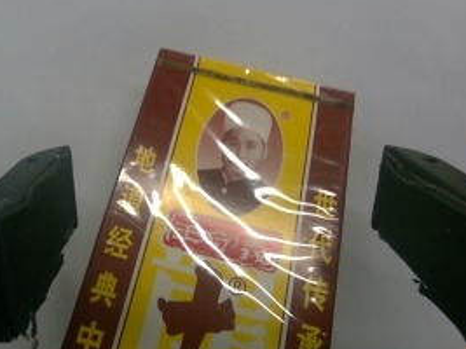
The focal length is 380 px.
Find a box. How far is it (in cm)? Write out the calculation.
Position in the image: (213, 267)
Endpoints: (111, 200), (340, 223)
Size in pixels = sqrt((340 - 111)^2 + (223 - 200)^2) = 230 px
Real size ≈ 5.8 cm
Distance = focal length * real size / size in pixels = 380 * 5.8 / 230 = 9.6 cm
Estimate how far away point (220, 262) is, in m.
0.090
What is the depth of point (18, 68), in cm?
13.3
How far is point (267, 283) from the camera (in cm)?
8.9
